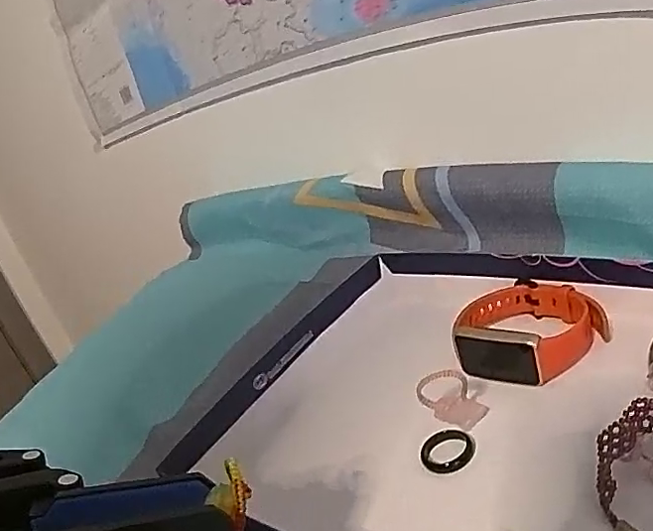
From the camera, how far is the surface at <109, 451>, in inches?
It's 14.3 inches away.
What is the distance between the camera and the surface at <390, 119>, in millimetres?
The surface at <390, 119> sits about 451 millimetres away.
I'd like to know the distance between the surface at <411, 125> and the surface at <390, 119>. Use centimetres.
The distance is about 1.9 centimetres.
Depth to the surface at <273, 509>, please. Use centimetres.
Looks like 25.3 centimetres.
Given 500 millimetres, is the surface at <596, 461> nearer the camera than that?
yep
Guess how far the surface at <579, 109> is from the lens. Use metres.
Maybe 0.345 metres.
